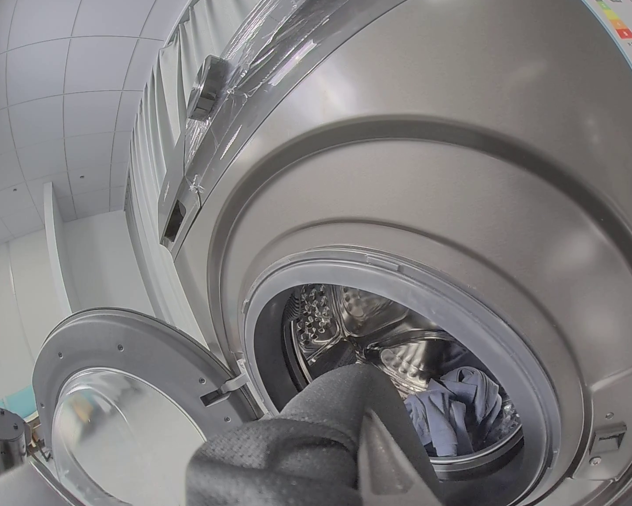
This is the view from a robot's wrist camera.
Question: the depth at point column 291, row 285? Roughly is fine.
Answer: 17 cm

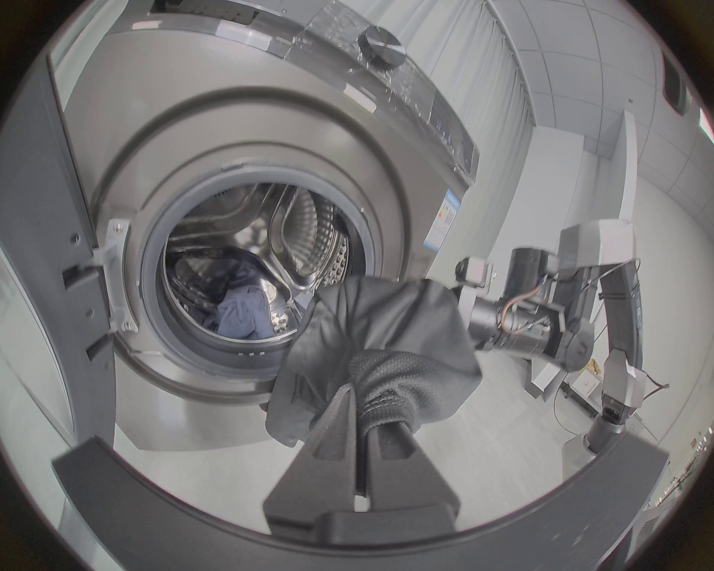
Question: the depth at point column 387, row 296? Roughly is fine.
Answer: 17 cm

